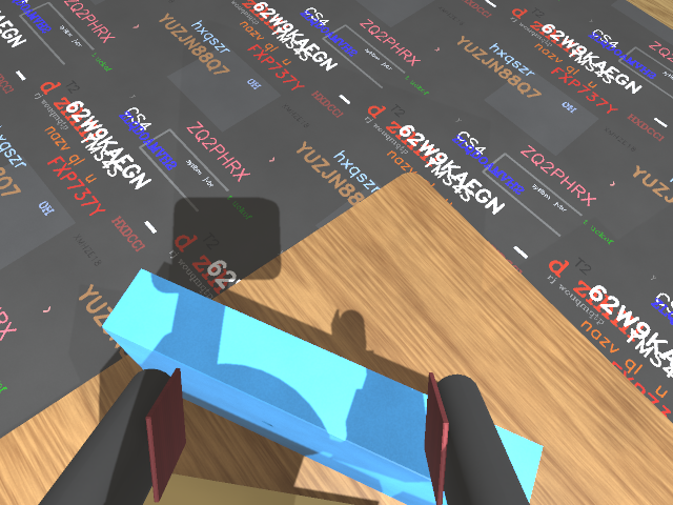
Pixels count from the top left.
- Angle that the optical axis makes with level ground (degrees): 62 deg
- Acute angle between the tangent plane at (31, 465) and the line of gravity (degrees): 90 deg
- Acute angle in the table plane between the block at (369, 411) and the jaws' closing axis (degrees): 22 deg
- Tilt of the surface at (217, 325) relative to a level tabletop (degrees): 0 deg
